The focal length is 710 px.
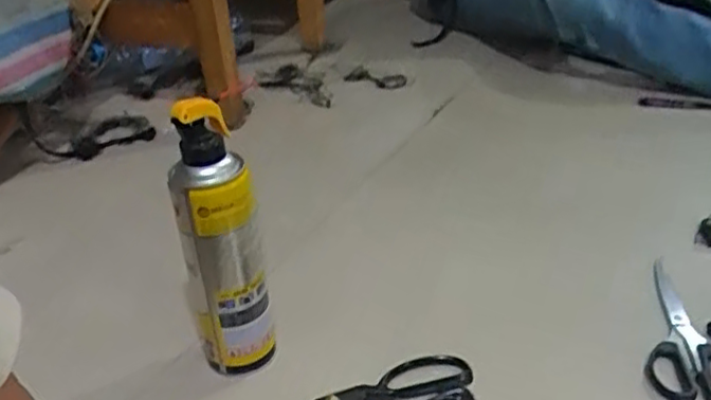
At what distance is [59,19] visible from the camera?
98.3cm

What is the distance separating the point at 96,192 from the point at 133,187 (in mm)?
52

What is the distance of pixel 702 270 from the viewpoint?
80.0 cm

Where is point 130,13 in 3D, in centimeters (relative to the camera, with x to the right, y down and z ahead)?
(-34.7, -28.8, 110.0)

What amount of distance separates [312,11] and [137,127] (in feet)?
1.348

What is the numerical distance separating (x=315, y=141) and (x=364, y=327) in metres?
0.347

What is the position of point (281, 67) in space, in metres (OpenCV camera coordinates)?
(-0.139, -0.251, 1.350)

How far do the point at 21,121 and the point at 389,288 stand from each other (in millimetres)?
655

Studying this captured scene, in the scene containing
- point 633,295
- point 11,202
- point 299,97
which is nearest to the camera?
point 11,202

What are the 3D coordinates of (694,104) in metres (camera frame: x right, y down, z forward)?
(0.559, -0.158, 1.176)

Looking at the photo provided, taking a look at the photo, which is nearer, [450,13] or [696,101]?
[696,101]

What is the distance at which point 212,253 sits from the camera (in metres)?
0.575

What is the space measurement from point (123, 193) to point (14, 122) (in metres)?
0.183

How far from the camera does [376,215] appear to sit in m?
1.225

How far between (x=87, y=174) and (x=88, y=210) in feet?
0.199

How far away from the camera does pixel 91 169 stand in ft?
3.396

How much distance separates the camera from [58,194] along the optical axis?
3.315 feet

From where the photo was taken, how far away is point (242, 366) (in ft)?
2.088

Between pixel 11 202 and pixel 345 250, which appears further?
pixel 345 250

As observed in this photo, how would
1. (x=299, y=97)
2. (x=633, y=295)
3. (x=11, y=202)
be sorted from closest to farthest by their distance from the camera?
(x=11, y=202) → (x=633, y=295) → (x=299, y=97)

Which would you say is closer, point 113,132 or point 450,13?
point 113,132

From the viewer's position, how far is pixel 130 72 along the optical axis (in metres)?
1.276

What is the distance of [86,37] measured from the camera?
3.545 ft
